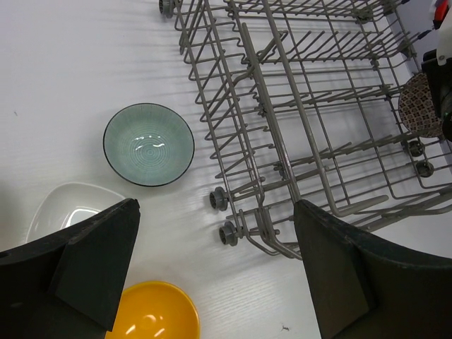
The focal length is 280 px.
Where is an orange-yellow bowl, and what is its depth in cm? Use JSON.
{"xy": [156, 310], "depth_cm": 33.1}
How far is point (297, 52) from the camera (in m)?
0.520
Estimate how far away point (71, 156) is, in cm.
36.4
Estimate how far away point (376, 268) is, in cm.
6.8
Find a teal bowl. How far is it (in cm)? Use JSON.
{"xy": [148, 139], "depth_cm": 37.9}
